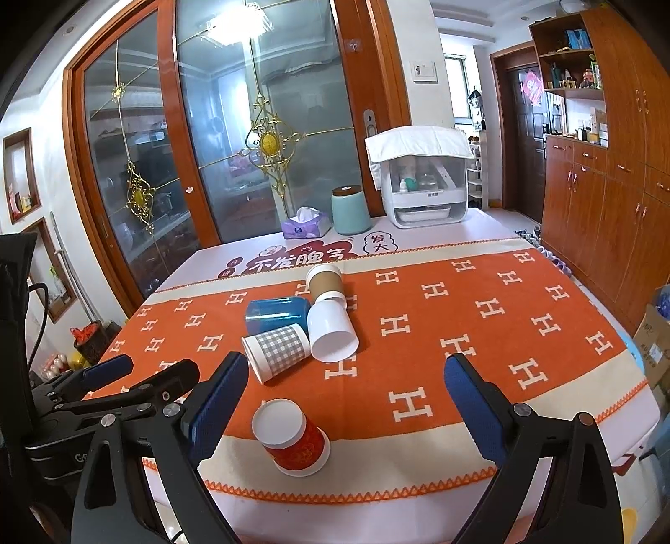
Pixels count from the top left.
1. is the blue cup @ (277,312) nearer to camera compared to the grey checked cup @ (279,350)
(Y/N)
N
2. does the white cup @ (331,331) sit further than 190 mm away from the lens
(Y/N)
Y
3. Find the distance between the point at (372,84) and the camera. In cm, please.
I'd say 66.1 cm.
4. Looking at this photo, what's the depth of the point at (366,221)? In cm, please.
Approximately 77.7 cm.
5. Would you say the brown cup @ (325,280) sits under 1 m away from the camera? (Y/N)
Y
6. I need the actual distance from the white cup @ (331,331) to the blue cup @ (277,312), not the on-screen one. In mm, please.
Straight line: 112 mm.
